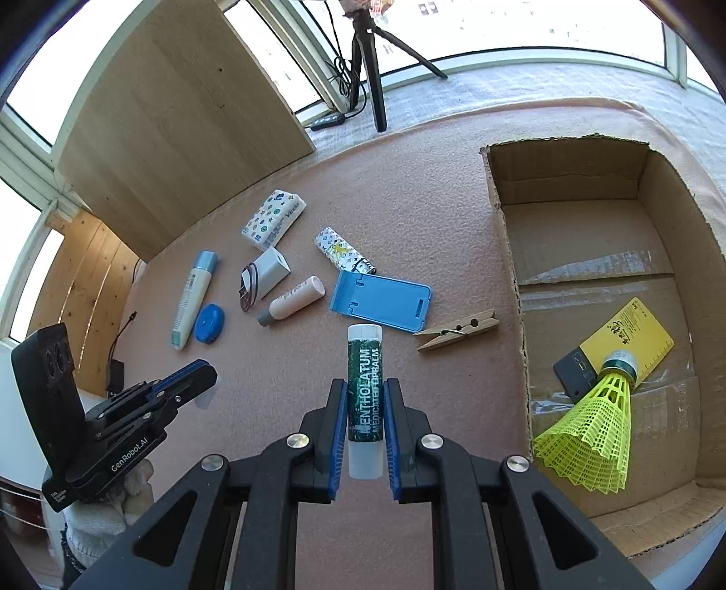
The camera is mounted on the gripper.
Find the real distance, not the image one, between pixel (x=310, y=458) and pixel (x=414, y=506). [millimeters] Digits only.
125
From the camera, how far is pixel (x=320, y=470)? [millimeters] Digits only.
71
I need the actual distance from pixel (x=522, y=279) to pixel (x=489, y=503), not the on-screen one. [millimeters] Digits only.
157
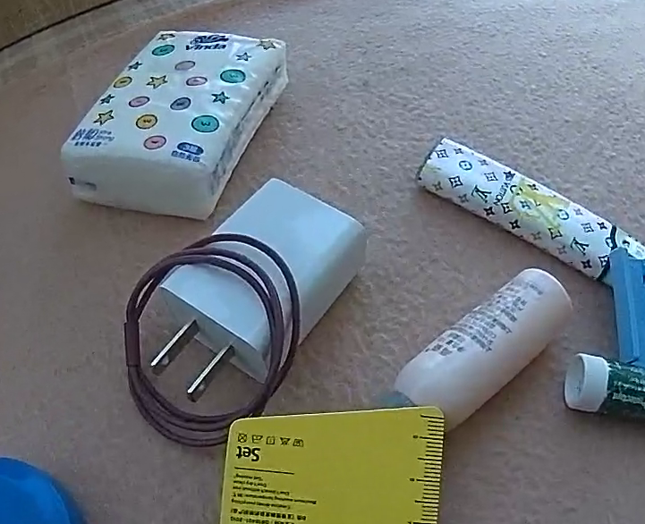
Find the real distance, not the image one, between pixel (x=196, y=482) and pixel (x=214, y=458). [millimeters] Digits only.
8
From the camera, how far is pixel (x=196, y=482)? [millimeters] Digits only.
130
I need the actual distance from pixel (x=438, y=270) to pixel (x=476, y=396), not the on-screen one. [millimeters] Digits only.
48
